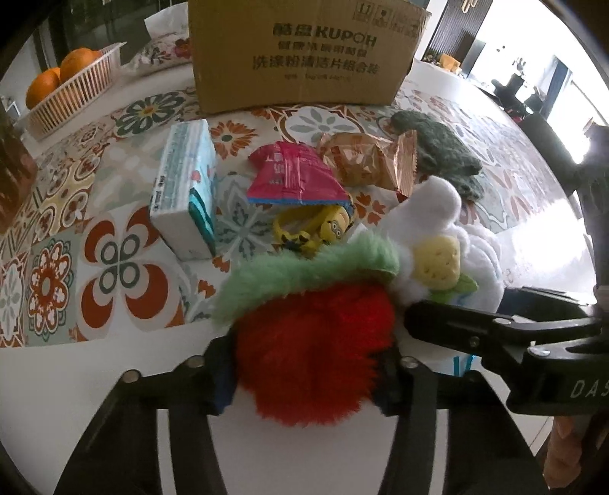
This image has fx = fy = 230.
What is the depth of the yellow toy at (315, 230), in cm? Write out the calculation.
Actual span ≈ 4.4 cm
Endpoints: (272, 232), (346, 229)
Apparent span = sqrt((346 - 272)^2 + (232 - 229)^2) = 74 px
Distance from the camera = focal length * actual span / apparent span = 230 * 4.4 / 74 = 13.7 cm
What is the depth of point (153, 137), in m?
0.174
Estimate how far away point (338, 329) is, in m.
0.081
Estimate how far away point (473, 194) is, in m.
0.179
